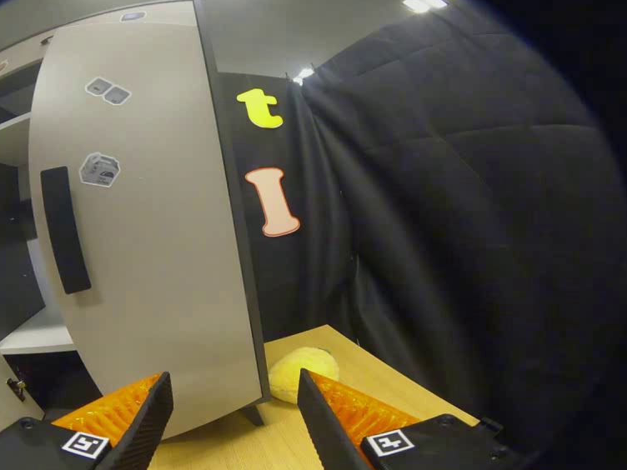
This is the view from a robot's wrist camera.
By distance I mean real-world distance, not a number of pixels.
[request] How much distance lies between the point at (350, 307) and the point at (328, 169), point to point?
[reply] 0.689 meters
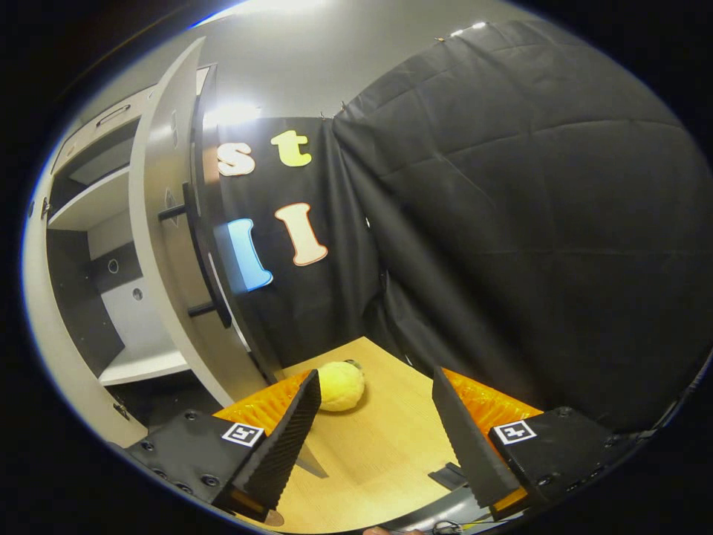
[request] How much distance lies between the point at (353, 338) and the yellow plush ball at (342, 386), point to point?
[reply] 0.532 meters
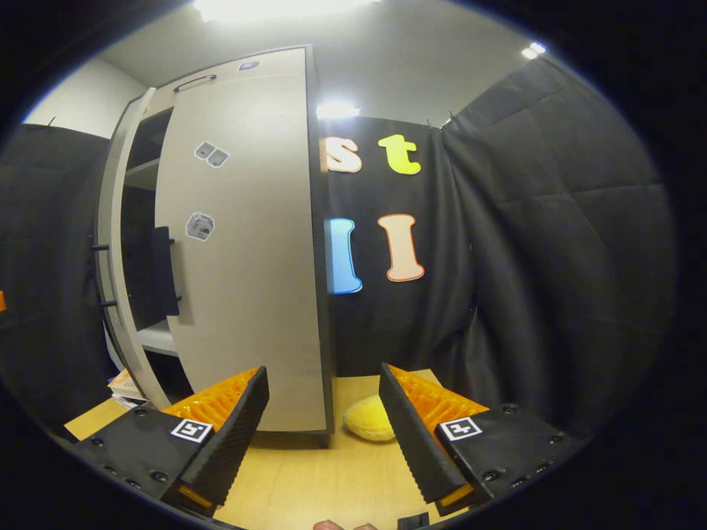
[request] How much distance lies between the point at (183, 201) and the point at (434, 183), point to point?
[reply] 1.087 meters
